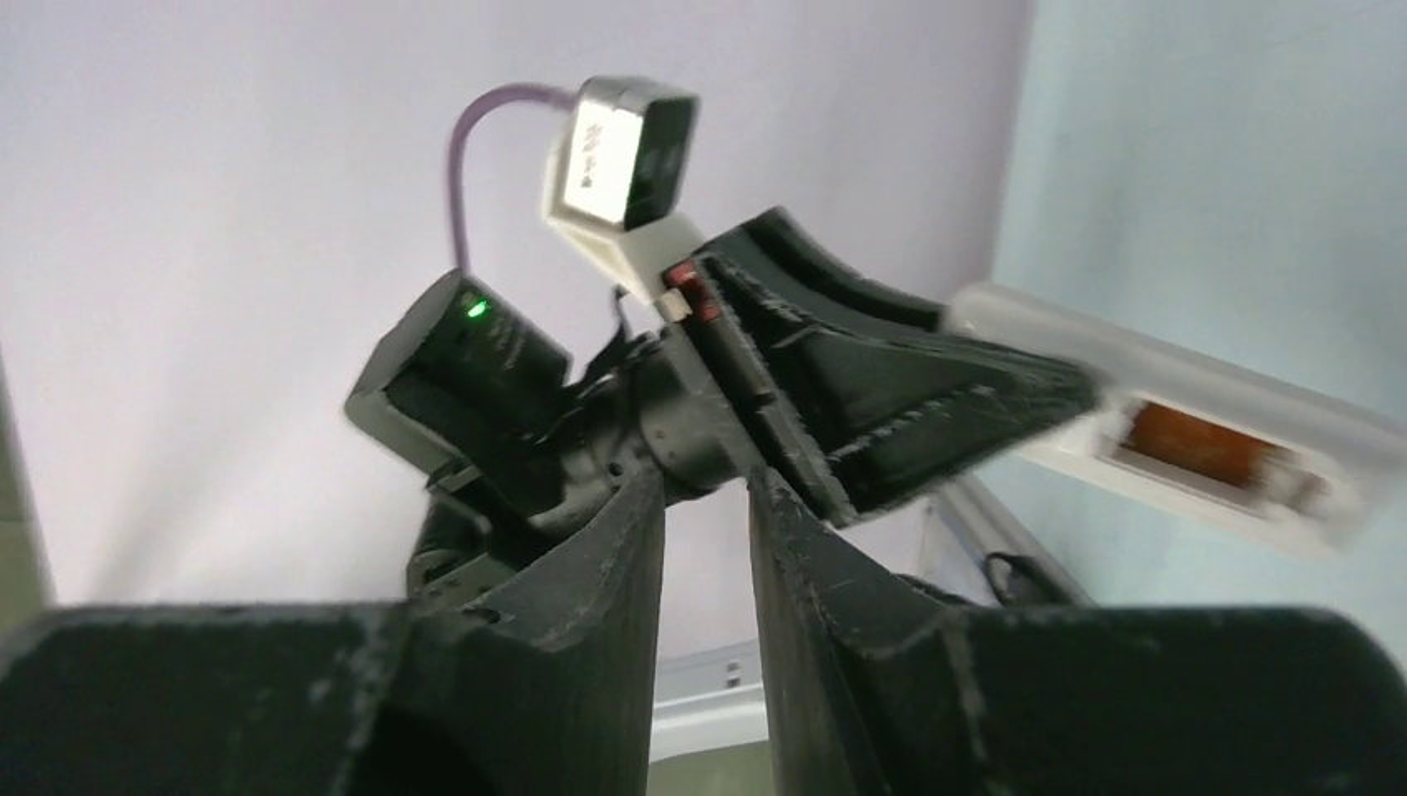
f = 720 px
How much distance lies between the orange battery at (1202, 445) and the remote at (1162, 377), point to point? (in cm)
2.9 centimetres
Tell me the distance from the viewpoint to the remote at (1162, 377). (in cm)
20.2 centimetres
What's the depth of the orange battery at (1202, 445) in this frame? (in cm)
21.1 centimetres
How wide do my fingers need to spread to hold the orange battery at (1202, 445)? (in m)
0.016 metres
